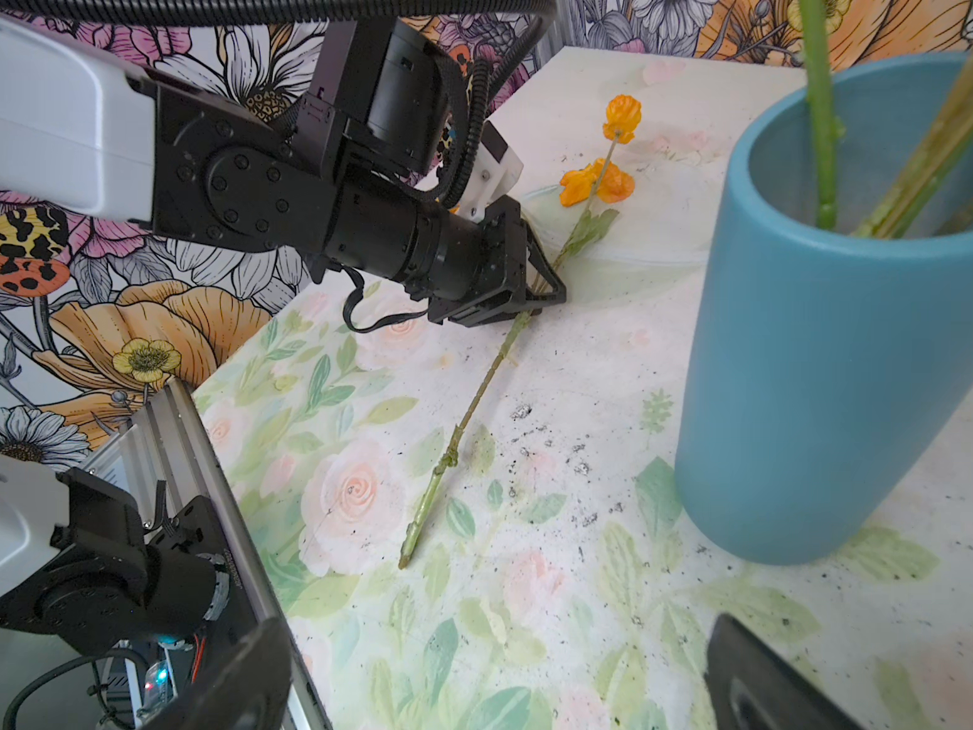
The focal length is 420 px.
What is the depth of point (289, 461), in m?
0.418
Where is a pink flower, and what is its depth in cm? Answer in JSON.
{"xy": [532, 579], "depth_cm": 29.1}
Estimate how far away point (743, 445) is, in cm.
16.4
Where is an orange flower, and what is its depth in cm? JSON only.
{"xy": [624, 113], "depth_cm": 39.8}
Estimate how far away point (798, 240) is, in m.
0.098
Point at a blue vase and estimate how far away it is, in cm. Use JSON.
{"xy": [850, 336], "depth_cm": 10.5}
